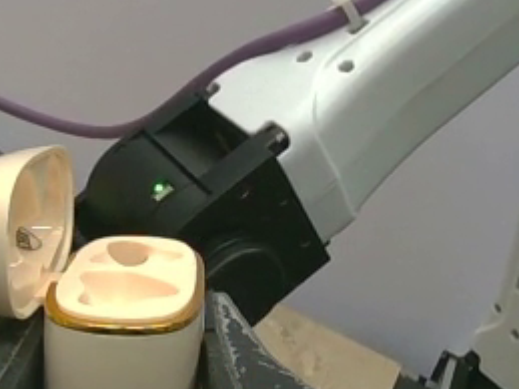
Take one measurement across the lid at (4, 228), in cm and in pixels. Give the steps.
Real size ≈ 2.4 cm
Opposite edges: (4, 155), (4, 315)
Size in the image = 315 - 155 = 160 px
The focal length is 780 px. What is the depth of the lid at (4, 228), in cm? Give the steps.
Depth = focal length · real size / size in the image = 780 · 2.4 / 160 = 11.7 cm
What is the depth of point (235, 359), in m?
0.10
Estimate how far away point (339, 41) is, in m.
0.28
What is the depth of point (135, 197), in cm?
26.9
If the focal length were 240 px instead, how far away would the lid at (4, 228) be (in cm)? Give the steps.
Depth = focal length · real size / size in the image = 240 · 2.4 / 160 = 3.6 cm
